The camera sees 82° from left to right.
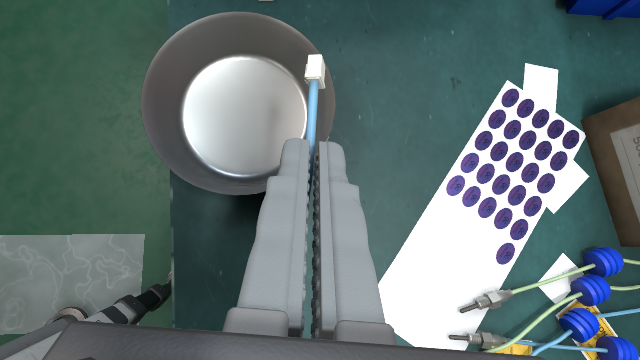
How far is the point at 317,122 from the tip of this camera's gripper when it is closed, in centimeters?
12.5

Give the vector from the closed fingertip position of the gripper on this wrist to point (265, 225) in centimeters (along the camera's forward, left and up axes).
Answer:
(-6.4, 1.2, -2.3)

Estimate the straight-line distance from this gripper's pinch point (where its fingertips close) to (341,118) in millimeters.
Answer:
146

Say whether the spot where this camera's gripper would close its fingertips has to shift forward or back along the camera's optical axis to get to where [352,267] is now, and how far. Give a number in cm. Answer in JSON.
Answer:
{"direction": "back", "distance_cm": 7.5}

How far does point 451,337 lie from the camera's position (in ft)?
0.916

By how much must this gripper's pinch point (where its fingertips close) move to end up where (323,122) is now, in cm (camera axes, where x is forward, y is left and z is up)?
(10.9, -0.6, 3.3)

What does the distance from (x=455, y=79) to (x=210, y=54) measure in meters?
0.207

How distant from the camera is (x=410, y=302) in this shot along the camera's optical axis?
288 millimetres

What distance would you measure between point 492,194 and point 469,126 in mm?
60

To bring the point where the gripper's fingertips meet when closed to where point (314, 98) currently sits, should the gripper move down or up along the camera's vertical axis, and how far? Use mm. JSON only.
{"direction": "up", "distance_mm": 28}

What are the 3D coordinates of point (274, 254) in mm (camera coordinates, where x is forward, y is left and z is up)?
(93, 12, -19)

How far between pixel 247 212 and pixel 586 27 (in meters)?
0.348

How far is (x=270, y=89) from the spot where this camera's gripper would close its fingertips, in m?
0.155

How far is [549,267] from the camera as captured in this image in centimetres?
30.2

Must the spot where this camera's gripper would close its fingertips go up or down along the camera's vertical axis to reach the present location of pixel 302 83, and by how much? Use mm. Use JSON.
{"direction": "up", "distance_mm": 69}

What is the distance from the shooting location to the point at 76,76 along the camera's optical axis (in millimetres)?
1147

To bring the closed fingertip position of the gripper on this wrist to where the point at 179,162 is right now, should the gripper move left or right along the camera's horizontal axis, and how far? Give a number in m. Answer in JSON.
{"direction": "left", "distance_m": 0.097}

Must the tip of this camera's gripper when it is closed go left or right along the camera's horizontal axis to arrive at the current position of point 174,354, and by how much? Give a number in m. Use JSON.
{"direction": "left", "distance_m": 0.019}

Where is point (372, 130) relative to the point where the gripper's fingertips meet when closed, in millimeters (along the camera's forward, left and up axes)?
(139, -47, 31)

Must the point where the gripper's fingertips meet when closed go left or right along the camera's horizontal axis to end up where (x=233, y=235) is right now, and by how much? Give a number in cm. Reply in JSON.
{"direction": "left", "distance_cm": 6.3}
